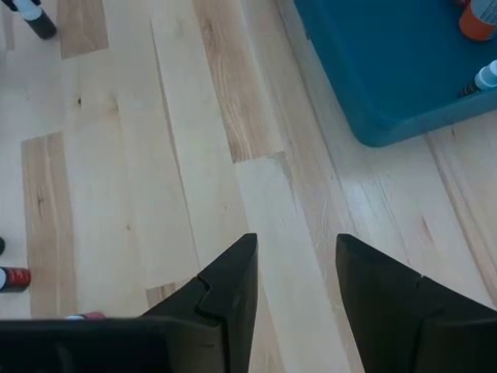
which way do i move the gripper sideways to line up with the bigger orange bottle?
right
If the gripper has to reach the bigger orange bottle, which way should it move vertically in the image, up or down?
up
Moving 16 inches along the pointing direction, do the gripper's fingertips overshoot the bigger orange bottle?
yep
